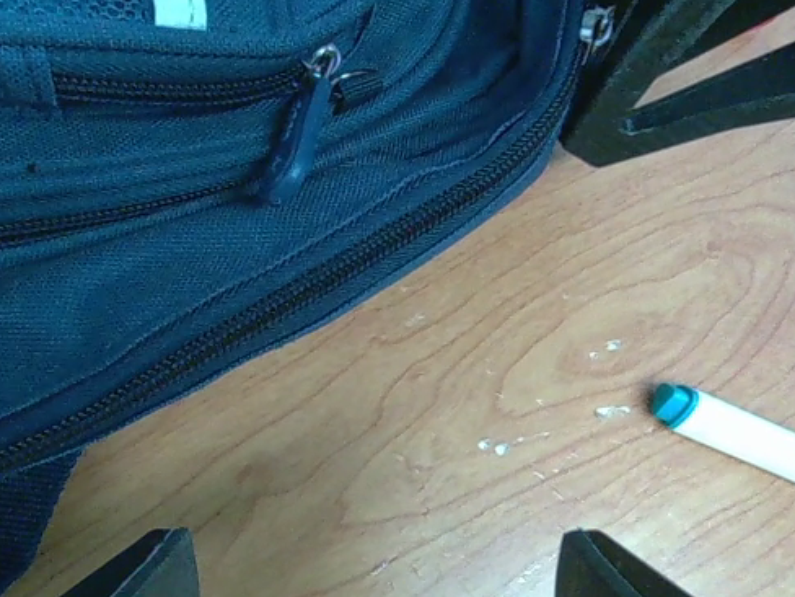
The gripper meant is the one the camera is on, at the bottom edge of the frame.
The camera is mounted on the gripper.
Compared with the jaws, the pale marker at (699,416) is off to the right.
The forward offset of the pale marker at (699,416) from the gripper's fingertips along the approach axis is 0.075 m.
